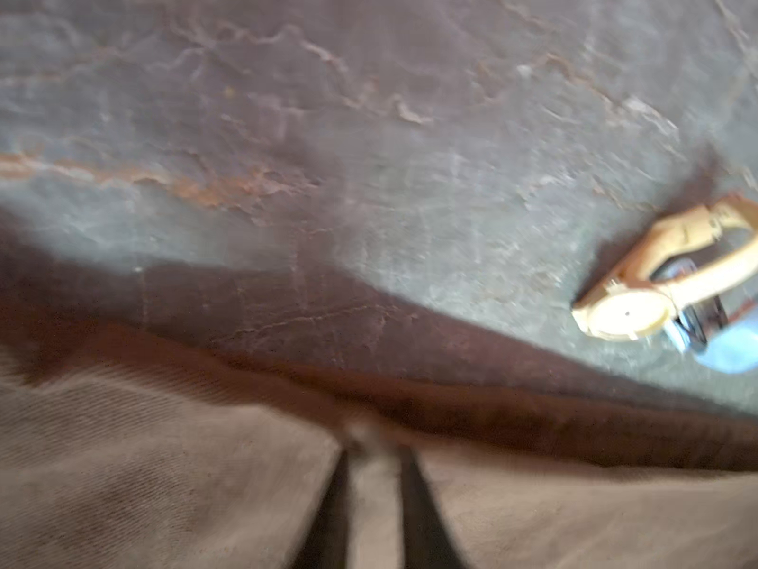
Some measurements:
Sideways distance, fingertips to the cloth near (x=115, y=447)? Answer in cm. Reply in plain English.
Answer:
Looks like 9 cm left.
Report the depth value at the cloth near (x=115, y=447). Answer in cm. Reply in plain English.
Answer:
It's 11 cm away.
